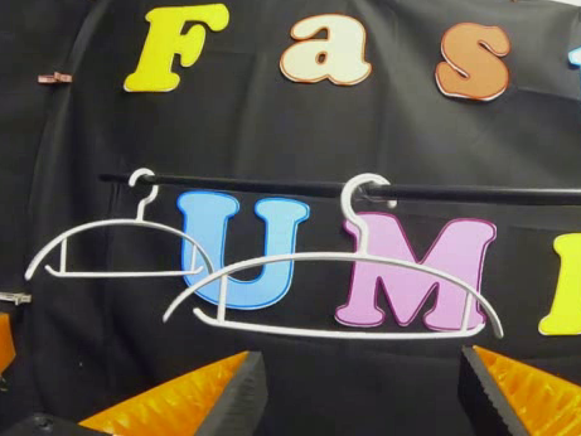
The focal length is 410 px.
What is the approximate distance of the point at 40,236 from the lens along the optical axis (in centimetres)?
95.1

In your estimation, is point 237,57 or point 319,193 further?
point 237,57

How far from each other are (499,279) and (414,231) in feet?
0.800

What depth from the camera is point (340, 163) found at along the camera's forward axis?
943 millimetres

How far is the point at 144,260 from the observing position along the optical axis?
0.993m

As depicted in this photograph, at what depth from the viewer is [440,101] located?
913mm

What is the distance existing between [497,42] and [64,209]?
50.70 inches

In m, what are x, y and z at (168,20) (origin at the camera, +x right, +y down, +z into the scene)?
(-0.386, -0.635, 1.014)

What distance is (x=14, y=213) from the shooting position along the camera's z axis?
93.5 centimetres

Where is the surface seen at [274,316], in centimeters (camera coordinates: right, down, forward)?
(-4.3, 26.0, 90.9)

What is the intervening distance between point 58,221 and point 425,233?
3.096ft

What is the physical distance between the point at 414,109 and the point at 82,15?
1.060 m

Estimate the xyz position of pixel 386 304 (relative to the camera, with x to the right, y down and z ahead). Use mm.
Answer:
(207, 222, 862)

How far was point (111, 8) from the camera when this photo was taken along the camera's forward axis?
100.7 cm

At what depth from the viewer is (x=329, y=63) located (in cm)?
96.5

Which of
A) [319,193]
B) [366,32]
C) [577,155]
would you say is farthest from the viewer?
[366,32]

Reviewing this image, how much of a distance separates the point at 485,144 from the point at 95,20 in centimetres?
120.2

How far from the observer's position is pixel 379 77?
944mm

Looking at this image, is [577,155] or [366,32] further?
[366,32]

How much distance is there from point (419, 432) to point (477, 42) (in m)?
1.172

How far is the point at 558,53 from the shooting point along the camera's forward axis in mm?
856

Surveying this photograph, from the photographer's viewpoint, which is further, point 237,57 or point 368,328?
point 237,57

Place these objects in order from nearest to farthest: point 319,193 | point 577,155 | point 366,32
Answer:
point 319,193, point 577,155, point 366,32
